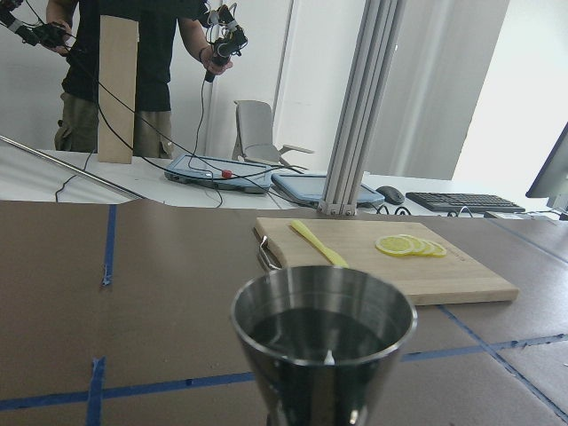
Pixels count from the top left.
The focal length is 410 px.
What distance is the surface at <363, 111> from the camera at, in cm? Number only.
70.7

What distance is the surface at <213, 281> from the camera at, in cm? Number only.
49.6

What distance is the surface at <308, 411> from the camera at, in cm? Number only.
17.7

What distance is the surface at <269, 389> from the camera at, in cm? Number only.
18.3

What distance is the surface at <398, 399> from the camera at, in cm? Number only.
36.5

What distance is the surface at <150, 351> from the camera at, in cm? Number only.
36.9

